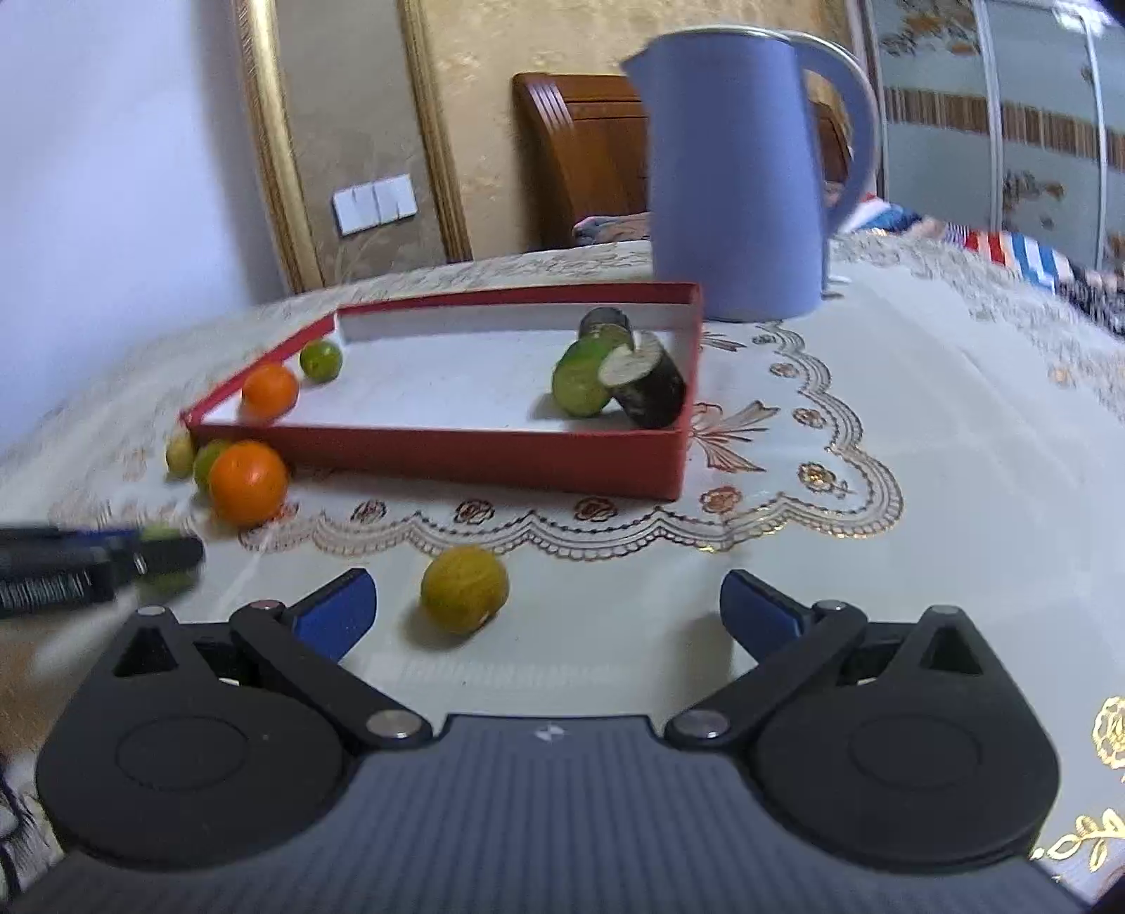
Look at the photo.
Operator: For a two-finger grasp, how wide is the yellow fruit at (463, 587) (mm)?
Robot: 32 mm
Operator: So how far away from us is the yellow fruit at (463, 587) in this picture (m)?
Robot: 0.163 m
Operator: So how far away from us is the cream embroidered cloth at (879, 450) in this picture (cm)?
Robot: 21.6 cm
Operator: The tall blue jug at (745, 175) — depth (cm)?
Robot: 32.3 cm
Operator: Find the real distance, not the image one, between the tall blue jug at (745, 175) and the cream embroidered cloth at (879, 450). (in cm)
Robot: 22.5 cm
